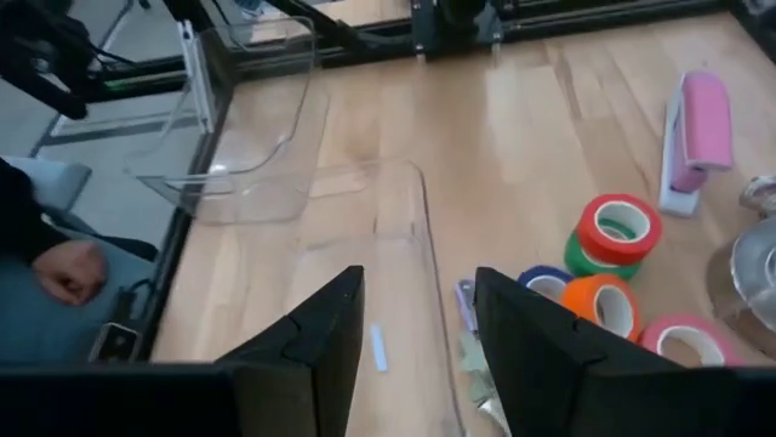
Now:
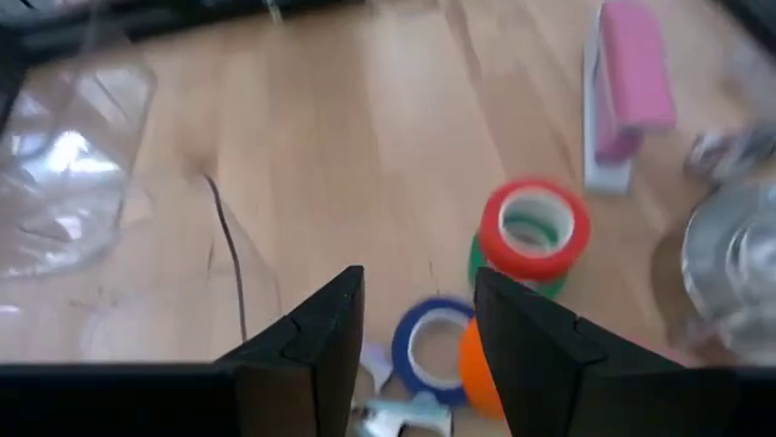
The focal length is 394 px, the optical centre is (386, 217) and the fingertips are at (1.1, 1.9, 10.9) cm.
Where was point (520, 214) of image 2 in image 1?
[610, 217]
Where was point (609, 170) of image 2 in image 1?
[680, 195]
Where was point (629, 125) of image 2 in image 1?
[697, 165]
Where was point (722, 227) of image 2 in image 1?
[763, 245]
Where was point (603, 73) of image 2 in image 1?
[681, 125]
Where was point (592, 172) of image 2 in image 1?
[666, 195]
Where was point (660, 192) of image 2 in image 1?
[719, 215]
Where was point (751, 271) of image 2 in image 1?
out of view
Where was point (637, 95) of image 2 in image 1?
[704, 144]
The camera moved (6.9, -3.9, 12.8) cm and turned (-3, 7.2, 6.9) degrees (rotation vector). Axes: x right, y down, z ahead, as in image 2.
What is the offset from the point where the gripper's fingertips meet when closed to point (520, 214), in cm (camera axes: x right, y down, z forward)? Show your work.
Same point in image 1: (610, 217)
Lens distortion: small
Corrected for the turn = (610, 217) rotated by (3, -7.2, -6.9) degrees = (547, 174)
Parallax in y = 174 - 214 = -40 px
Pixels from centre = 174 - 217 = -43 px
Depth = (focal length * move down - pixels from centre * move ahead) / parallax = (394 * (-3.9) - (-43) * 12.8) / (-40) = (-1536.6 - (-550.4)) / (-40) = -986.2 / (-40) = 24.7 cm
Right of the camera = (x - centre x) * depth / focal length = (520 - 386) * 24.7 / 394 = 8.4 cm
Down from the camera = (y - centre y) * depth / focal length = (214 - 217) * 24.7 / 394 = -0.2 cm
Offset = (right, down, depth) - fingertips = (8.4, -0.2, 24.7) - (1.1, 1.9, 10.9) = (7.3, -2.1, 13.8) cm
Would closing now pinch that exact spot? no
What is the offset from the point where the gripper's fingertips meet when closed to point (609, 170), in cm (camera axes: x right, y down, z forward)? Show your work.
Same point in image 1: (680, 195)
Lens distortion: small
Corrected for the turn = (680, 195) rotated by (3, -7.2, -6.9) degrees = (605, 147)
Parallax in y = 147 - 170 = -23 px
Pixels from centre = 147 - 217 = -70 px
Depth = (focal length * move down - pixels from centre * move ahead) / parallax = (394 * (-3.9) - (-70) * 12.8) / (-23) = (-1536.6 - (-896)) / (-23) = -640.6 / (-23) = 27.9 cm
Right of the camera ≈ 15.9 cm
Down from the camera ≈ -3.4 cm
Offset = (right, down, depth) - fingertips = (15.9, -3.4, 27.9) - (1.1, 1.9, 10.9) = (14.8, -5.3, 17.0) cm
Would closing now pinch that exact spot? no
